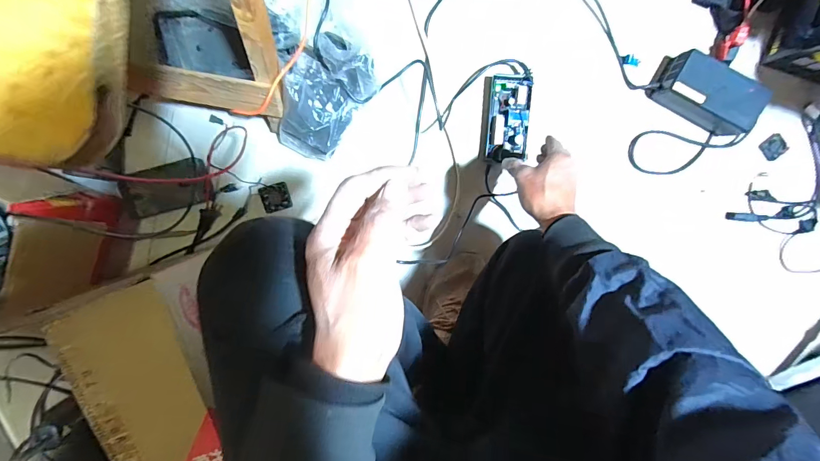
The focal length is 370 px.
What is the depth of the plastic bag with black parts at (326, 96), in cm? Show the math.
Endpoints: (357, 46), (289, 148)
Physical span ≈ 20.2 cm
Span in pixels = √((357 - 289)² + (148 - 46)²) = 123 px
Depth = focal length · physical span / span in pixels = 370 · 20.2 / 123 = 60.8 cm
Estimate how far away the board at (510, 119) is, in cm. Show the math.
Endpoints: (508, 75), (500, 162)
Physical span ≈ 15.3 cm
Span in pixels = √((508 - 500)² + (162 - 75)²) = 87 px
Depth = focal length · physical span / span in pixels = 370 · 15.3 / 87 = 65.1 cm
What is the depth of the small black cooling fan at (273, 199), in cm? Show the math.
Endpoints: (261, 201), (289, 193)
Physical span ≈ 5.5 cm
Span in pixels = √((289 - 261)² + (201 - 193)²) = 29 px
Depth = focal length · physical span / span in pixels = 370 · 5.5 / 29 = 70.2 cm
